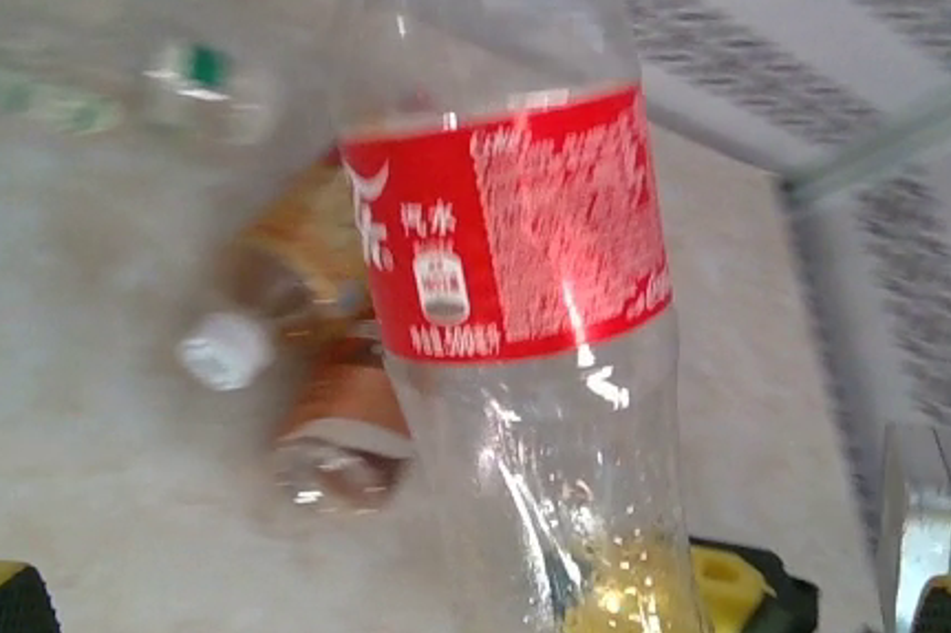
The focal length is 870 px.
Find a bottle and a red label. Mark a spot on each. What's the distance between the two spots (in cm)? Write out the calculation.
Bottle: at (484, 67), depth ≈ 15.6 cm
Red label: at (510, 232), depth ≈ 15.9 cm
Difference in the image plane ≈ 3.0 cm
Depth difference = 15.9 - 15.6 = 0.3 cm
Distance = sqrt(difference in the image plane^2 + depth difference^2) = sqrt(3.0^2 + 0.3^2) = 3.0 cm
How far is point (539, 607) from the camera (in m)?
0.190
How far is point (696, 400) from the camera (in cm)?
62.3
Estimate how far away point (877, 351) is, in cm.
80.4
